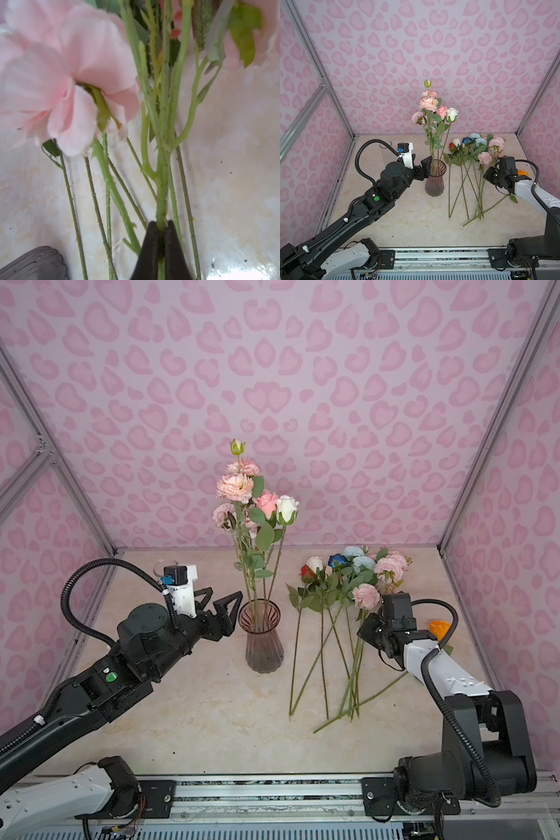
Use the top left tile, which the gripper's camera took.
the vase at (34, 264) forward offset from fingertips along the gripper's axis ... 0.063 metres.
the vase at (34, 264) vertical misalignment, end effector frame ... Down: 0.156 metres.
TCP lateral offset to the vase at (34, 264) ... Left: 0.174 metres.
